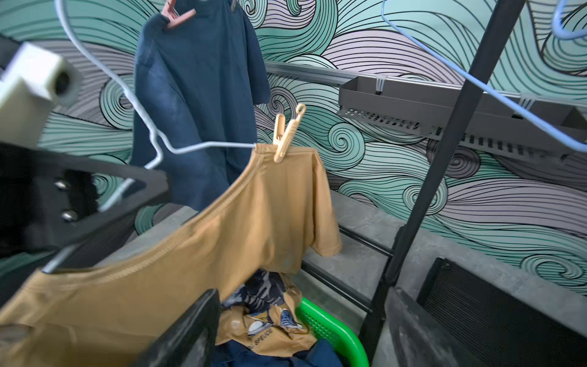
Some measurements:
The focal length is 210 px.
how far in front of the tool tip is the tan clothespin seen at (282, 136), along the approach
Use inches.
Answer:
About 7.6 inches
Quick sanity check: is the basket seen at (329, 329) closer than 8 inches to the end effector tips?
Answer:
No
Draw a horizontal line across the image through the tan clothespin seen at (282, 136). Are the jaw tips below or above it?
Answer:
Below
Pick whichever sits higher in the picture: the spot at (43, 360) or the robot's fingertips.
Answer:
The robot's fingertips
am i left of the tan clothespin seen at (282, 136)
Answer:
No
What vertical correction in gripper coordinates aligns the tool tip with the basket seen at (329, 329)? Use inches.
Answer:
Down by 12.3 inches
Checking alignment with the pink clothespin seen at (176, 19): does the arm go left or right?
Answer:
Left
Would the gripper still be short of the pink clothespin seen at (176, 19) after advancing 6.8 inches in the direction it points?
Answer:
Yes
